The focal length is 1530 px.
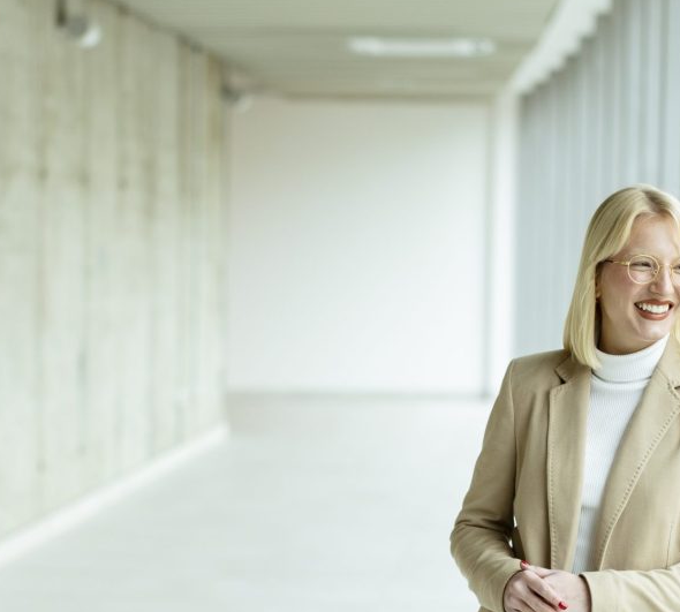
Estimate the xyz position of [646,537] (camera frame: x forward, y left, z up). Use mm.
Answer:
(2510, -503, -381)

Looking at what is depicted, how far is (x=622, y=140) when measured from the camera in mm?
9014

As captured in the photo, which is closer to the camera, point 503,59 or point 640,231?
point 640,231

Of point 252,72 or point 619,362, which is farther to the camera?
point 252,72

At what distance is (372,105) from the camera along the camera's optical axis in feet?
66.7

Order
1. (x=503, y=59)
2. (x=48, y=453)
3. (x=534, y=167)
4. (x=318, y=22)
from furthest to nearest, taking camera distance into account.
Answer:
(x=534, y=167)
(x=503, y=59)
(x=318, y=22)
(x=48, y=453)

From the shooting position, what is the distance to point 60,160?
9972 mm

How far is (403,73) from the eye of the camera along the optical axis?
16209 millimetres

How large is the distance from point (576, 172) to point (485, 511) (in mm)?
11026

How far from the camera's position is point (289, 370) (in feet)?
66.7

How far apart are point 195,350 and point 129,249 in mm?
2326

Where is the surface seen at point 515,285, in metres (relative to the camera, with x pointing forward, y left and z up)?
(20.00, -2.29, 0.27)

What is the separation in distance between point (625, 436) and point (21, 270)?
7028 millimetres

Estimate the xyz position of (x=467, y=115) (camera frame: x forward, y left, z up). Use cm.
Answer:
(2026, -167, 249)

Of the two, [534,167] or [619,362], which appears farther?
[534,167]

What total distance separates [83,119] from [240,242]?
9.93 metres

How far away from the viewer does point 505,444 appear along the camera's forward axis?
2712 millimetres

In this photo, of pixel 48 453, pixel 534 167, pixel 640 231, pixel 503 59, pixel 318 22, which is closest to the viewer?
pixel 640 231

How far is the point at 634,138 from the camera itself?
953 centimetres

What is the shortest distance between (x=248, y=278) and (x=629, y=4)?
38.1 ft

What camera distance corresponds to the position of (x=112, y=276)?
36.9 feet

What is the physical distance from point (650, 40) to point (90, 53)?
424 cm

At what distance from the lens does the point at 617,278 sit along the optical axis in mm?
2602
